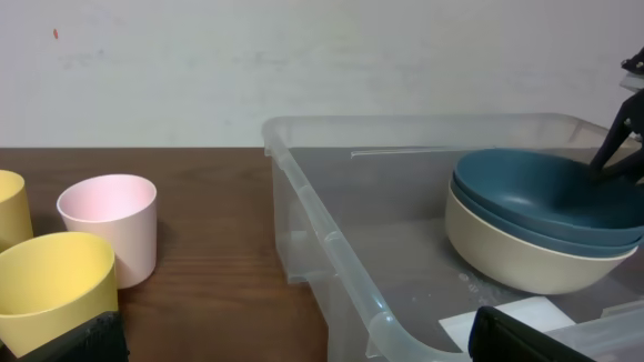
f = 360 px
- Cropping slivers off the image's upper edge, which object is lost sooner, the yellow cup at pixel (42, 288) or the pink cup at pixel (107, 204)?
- the pink cup
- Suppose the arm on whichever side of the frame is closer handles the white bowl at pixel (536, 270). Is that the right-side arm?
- yes
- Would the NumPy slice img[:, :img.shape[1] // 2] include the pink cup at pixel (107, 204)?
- yes
